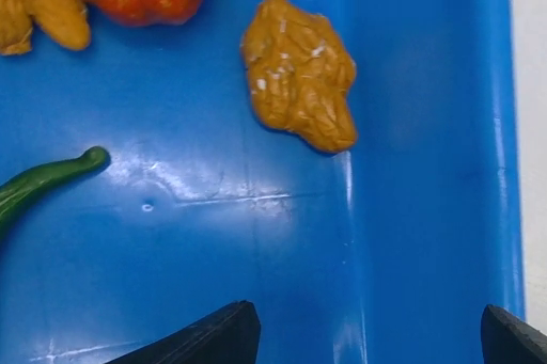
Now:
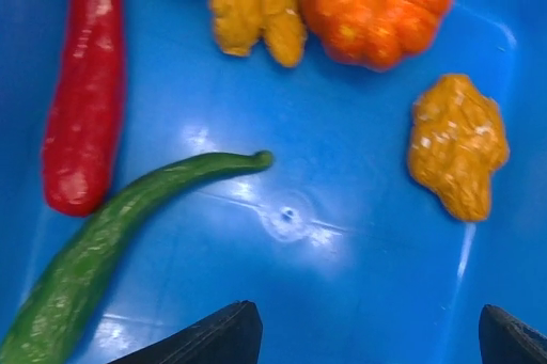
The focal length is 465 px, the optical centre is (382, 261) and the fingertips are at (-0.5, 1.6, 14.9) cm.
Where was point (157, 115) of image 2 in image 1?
out of view
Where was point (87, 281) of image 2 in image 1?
out of view
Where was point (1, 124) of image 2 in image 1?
out of view
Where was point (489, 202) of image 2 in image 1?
[352, 124]
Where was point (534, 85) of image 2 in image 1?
out of view
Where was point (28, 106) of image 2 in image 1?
out of view
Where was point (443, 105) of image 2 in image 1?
[269, 37]
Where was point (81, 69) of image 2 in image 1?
out of view
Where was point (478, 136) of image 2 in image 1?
[316, 59]
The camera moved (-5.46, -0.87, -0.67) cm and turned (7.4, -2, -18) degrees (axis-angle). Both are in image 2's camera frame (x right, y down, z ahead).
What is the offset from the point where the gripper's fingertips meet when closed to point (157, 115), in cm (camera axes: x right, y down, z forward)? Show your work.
Same point in image 1: out of view, so can't triangulate
Depth ≈ 24.5 cm
Right of the camera = (x − centre x) × depth / focal length = (157 − 382) × 24.5 / 465 = -11.9 cm
Down from the camera = (y − centre y) × depth / focal length = (115 − 261) × 24.5 / 465 = -7.7 cm
Offset = (right, down, depth) − fingertips = (-11.9, -7.7, 24.5) − (-0.5, 1.6, 14.9) = (-11.4, -9.3, 9.6) cm
Between the fingers? no
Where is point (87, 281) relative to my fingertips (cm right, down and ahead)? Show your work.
Same point in image 1: out of view, so can't triangulate
Depth ≈ 21.4 cm
Right of the camera ≈ -13.8 cm
Down from the camera ≈ 0.9 cm
Offset = (right, down, depth) − fingertips = (-13.8, 0.9, 21.4) − (-0.5, 1.6, 14.9) = (-13.3, -0.7, 6.5) cm
Between the fingers? no
